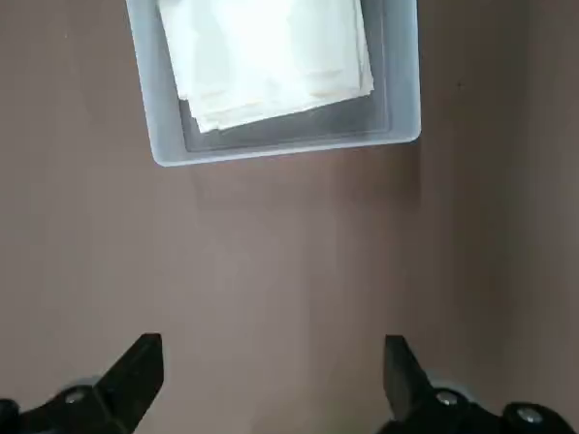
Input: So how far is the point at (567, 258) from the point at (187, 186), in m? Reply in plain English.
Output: The straight-line distance between the point at (567, 258) and the point at (187, 186) is 0.591 m.
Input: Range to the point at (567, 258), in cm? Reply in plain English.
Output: Along the camera's viewing axis, the point at (567, 258) is 56.7 cm out.
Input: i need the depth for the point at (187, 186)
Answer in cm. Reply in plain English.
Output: Looking through the camera, the point at (187, 186) is about 56.6 cm away.
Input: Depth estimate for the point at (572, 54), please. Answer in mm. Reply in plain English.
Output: The estimated depth of the point at (572, 54) from the camera is 516 mm.
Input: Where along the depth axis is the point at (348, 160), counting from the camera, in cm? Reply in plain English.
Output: The distance from the camera to the point at (348, 160) is 55.3 cm.
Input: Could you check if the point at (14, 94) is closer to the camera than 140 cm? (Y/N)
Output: Y
